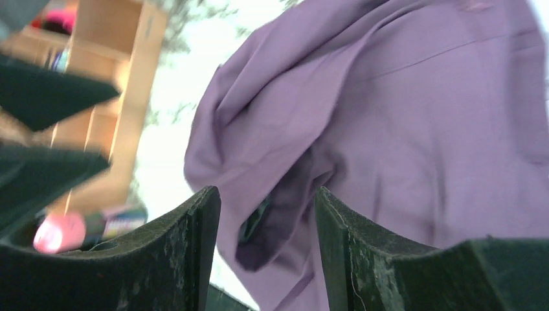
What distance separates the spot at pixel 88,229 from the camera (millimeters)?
It's 352 millimeters away.
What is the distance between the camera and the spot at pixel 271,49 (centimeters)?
Approximately 24.0 centimeters.
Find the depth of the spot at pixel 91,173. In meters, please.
Around 0.151 meters.
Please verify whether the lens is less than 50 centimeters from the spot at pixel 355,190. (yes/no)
Yes
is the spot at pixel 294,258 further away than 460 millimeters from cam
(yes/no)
No
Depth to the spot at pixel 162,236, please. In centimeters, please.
Roughly 8.1 centimeters.
